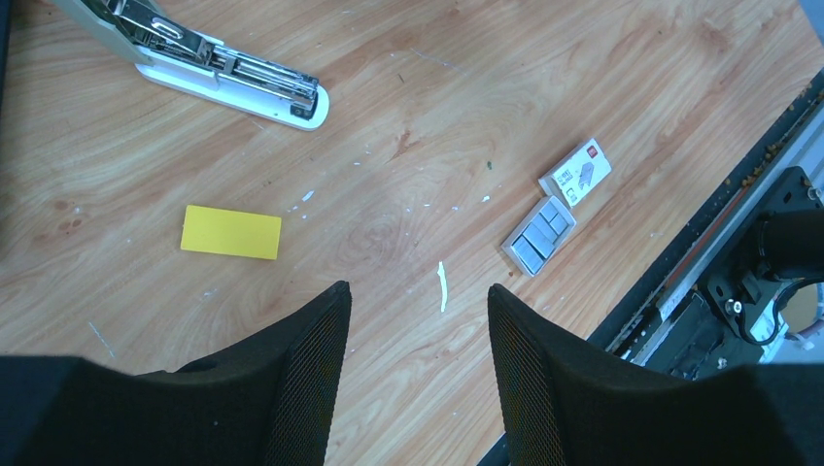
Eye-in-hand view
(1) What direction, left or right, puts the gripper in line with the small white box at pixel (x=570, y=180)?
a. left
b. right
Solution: b
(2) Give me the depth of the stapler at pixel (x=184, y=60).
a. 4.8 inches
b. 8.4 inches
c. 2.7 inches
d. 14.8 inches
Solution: b
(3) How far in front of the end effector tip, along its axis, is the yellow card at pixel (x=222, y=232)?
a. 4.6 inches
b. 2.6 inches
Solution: b
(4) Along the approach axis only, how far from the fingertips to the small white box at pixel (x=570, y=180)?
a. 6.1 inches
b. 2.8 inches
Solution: a
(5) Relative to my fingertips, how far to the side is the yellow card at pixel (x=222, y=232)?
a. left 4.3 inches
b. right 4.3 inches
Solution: a
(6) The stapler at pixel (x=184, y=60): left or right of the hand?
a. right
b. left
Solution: b
